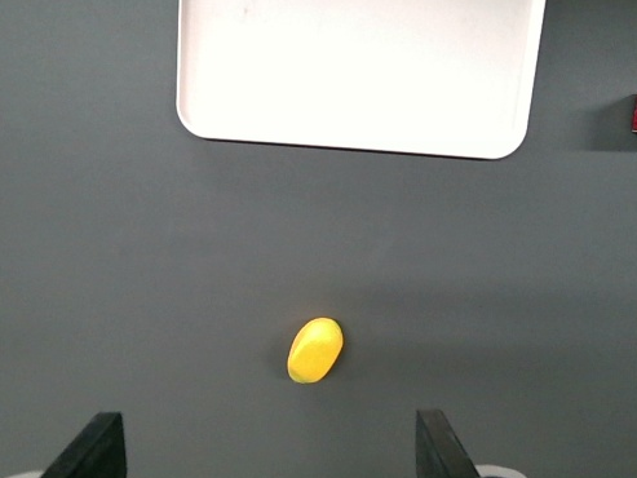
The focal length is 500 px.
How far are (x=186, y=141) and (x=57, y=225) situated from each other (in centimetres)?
18.3

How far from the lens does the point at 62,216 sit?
0.570 m

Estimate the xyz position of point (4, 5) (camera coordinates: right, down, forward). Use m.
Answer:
(-0.337, -0.250, 0.531)

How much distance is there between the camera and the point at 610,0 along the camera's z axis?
52.7 centimetres

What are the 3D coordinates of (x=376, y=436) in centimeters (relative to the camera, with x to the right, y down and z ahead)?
(7.2, 24.5, 61.7)

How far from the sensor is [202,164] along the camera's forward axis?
56.0cm

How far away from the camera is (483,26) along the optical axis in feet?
1.743

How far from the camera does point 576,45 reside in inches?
21.06

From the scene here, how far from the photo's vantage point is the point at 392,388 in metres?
0.606

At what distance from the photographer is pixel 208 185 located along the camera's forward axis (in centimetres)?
56.4

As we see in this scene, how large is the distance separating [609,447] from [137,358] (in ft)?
1.933

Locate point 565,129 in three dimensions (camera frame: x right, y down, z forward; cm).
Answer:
(26.6, -11.8, 55.0)

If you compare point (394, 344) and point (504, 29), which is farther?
point (394, 344)

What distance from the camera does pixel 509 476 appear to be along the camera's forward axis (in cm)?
62.3

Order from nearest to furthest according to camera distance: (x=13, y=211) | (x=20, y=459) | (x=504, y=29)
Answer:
(x=504, y=29) → (x=13, y=211) → (x=20, y=459)

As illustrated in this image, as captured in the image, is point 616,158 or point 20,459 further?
point 20,459

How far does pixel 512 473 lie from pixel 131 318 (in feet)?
1.669

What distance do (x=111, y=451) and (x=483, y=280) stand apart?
50.8cm

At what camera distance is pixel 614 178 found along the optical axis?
559 mm

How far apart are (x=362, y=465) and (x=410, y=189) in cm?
35.0

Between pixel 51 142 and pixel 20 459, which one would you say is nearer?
pixel 51 142

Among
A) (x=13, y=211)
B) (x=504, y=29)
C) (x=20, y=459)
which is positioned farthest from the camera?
(x=20, y=459)

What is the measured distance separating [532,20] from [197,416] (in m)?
0.591
